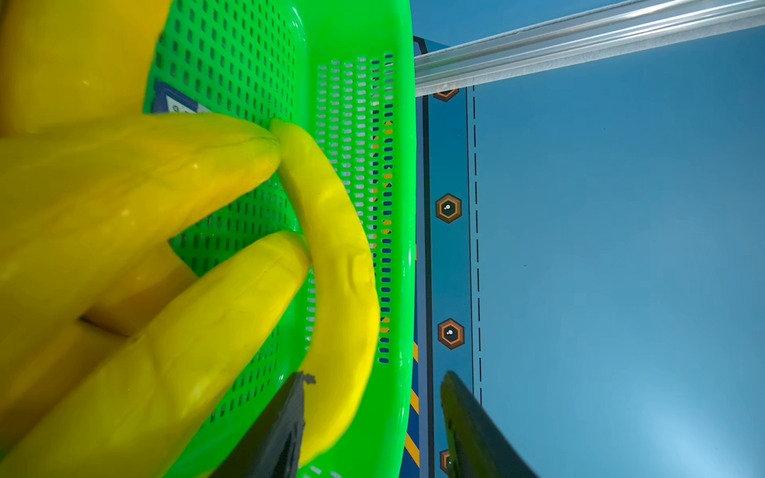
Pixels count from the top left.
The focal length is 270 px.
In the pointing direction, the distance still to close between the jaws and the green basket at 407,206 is 14.5 cm.
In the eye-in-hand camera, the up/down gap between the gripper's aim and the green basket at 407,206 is 0.8 cm up.
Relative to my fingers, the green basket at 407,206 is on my right.
